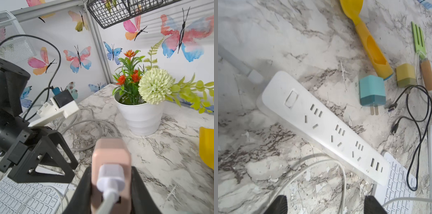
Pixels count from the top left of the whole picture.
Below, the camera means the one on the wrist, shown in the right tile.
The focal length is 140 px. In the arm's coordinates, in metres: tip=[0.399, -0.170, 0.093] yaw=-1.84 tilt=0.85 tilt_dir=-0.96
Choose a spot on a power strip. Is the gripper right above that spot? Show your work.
Power strip: at (323, 127)
Spot straight below the gripper: (284, 178)
Error right in the image: about 0.036 m
Error up in the image: about 0.054 m
Image right, in the arm's axes = (cos(yaw), sin(yaw)) = (cos(-1.84), sin(-1.84)) = (-0.266, -0.964)
Image up, in the arm's axes = (-sin(yaw), cos(yaw)) = (0.964, -0.266)
Move = error right * image right + error up * image up = 0.036 * (-0.266, -0.964) + 0.054 * (0.964, -0.266) = (0.042, -0.049) m
Goal = tip + move = (0.399, -0.170) + (0.042, -0.049) = (0.441, -0.219) m
Length of the move = sqrt(0.042^2 + (-0.049)^2) = 0.065 m
Lined up (within 0.02 m)? 0.065 >= 0.02, so no
